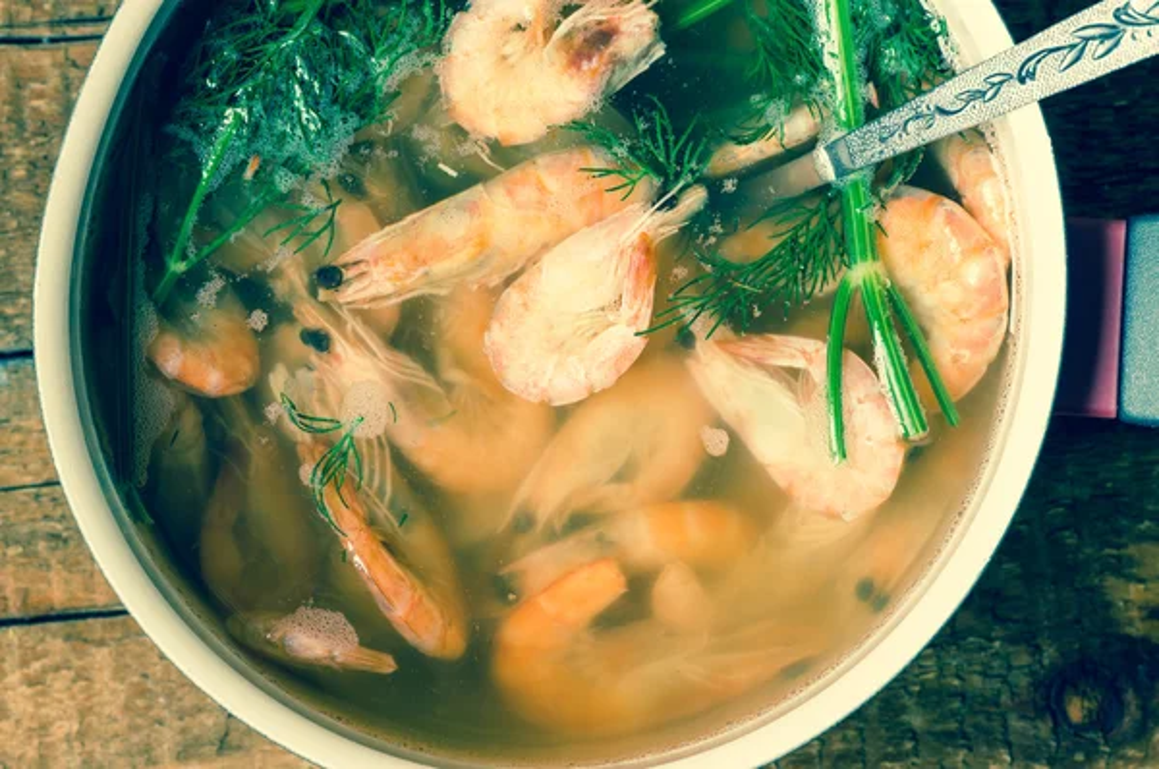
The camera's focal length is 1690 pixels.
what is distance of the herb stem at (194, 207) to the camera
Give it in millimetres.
329
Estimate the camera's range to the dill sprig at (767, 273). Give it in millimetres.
345
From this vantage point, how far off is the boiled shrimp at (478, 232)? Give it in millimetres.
343
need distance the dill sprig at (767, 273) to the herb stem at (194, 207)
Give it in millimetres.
115
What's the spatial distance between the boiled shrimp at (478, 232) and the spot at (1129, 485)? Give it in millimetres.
155
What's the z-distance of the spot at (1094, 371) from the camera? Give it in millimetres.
322
